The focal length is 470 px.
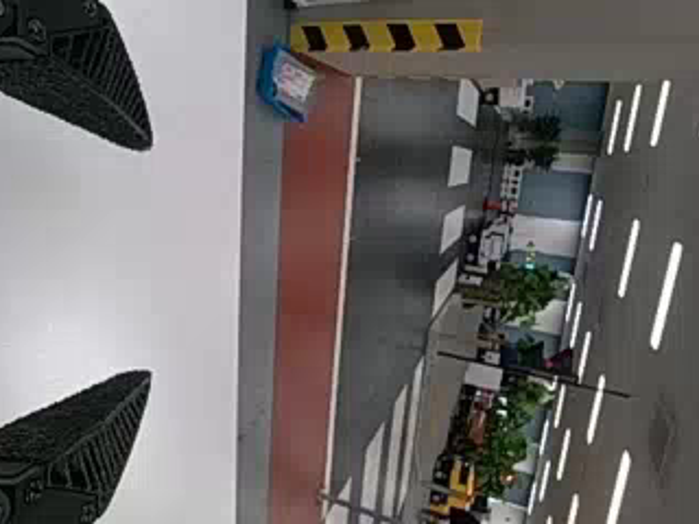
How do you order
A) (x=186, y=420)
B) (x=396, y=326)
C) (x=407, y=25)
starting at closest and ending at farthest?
1. (x=186, y=420)
2. (x=407, y=25)
3. (x=396, y=326)

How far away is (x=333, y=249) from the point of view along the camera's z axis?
2.94m

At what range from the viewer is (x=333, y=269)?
3.00 meters

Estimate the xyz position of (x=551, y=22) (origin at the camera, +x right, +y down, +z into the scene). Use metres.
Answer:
(0.697, -0.828, 1.643)

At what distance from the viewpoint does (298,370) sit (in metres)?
2.71

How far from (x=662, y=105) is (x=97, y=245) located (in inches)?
344.11

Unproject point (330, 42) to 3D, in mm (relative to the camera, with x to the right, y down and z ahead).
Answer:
(-80, -920, 1969)

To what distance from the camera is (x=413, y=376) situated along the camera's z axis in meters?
6.32

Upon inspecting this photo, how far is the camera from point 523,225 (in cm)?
1432.0

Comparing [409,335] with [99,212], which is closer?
[99,212]

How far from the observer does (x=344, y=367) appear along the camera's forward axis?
350.3cm

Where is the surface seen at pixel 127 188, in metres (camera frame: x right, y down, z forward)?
(-0.154, -0.051, 0.322)

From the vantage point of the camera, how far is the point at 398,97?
12.349ft

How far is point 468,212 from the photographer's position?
902.0 centimetres

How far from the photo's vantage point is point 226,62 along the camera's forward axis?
1.286ft

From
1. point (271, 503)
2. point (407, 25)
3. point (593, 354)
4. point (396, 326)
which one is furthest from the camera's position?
point (593, 354)

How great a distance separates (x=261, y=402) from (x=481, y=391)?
1088.9 cm

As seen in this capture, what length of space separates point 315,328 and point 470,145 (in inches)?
235.94

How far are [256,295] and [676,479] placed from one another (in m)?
4.51

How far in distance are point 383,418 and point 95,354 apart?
4.99 metres

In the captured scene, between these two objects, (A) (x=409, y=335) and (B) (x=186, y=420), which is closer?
(B) (x=186, y=420)

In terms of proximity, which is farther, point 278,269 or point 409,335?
point 409,335

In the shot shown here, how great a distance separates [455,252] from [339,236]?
18.246ft
